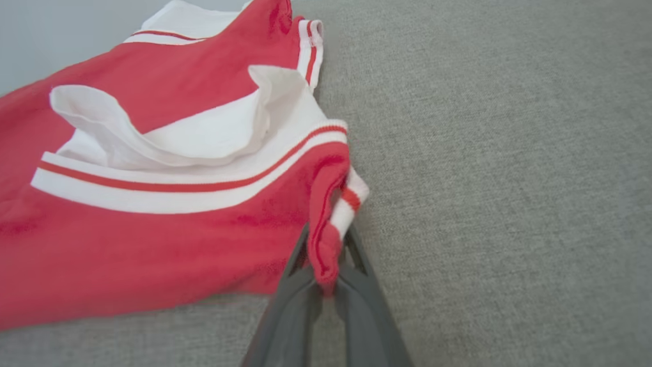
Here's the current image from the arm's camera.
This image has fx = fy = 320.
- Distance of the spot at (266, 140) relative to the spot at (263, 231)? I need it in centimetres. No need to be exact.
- Approximately 5 centimetres
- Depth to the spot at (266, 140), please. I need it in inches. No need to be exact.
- Approximately 6 inches
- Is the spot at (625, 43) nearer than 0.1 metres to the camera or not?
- No
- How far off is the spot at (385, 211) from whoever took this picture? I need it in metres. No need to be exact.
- Approximately 0.13 metres
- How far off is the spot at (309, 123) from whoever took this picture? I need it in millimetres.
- Approximately 149 millimetres
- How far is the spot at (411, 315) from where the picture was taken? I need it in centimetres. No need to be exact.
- Approximately 10 centimetres
